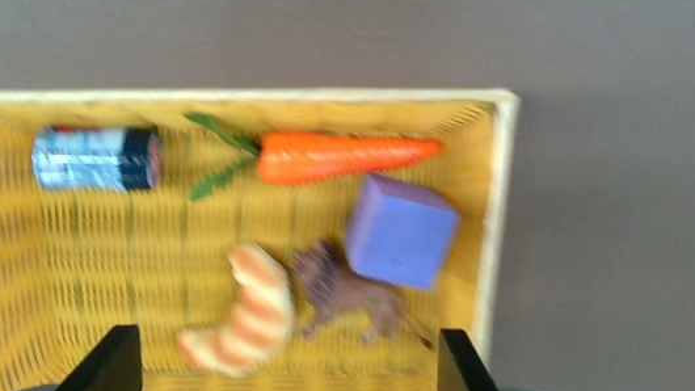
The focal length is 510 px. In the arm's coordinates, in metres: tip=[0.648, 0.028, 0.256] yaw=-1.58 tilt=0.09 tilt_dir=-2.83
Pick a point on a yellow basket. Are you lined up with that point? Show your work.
Yellow basket: at (489, 108)
Going straight down, the gripper lands at: (302, 176)
Offset right in the image ≈ 0.133 m
Offset up in the image ≈ 0.052 m
Image right, in the arm's axes = (cos(yaw), sin(yaw)) = (cos(-1.58), sin(-1.58)) = (-0.009, -1.000)
Image up, in the arm's axes = (-sin(yaw), cos(yaw)) = (1.000, -0.009)
Move = offset right × image right + offset up × image up = 0.133 × (-0.009, -1.000) + 0.052 × (1.000, -0.009) = (0.051, -0.133) m
Goal = tip + move = (0.648, 0.028) + (0.051, -0.133) = (0.699, -0.105) m
Distance to move = √(0.051² + (-0.133)²) = 0.142 m
Lined up (within 0.02 m)? 0.142 ≥ 0.02, so no
